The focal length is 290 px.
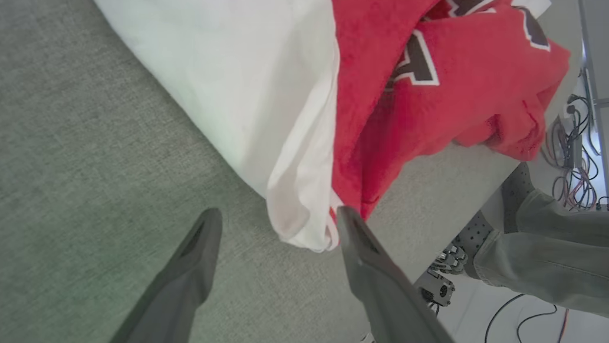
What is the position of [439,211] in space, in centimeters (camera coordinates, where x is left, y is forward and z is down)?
(-10.3, 22.9, 3.1)

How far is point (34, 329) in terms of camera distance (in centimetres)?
9.4

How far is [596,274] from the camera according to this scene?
0.62 meters

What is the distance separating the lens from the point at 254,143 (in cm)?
11.7

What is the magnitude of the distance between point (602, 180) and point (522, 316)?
29.05 inches

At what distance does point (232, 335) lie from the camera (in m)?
0.14

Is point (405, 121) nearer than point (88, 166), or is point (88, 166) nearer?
point (88, 166)

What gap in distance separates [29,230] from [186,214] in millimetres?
53

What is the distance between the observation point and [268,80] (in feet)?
0.37

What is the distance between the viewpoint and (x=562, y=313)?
1.12 m

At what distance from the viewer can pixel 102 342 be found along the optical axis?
108 millimetres

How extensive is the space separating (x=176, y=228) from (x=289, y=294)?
7.3 cm

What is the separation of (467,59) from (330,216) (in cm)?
9.4

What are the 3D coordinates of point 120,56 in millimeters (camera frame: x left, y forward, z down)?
(67, 99, -42)

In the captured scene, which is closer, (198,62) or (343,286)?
(198,62)

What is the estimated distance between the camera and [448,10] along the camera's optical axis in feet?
0.50

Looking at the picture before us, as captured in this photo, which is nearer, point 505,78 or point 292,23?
point 292,23

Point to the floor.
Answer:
(539,304)
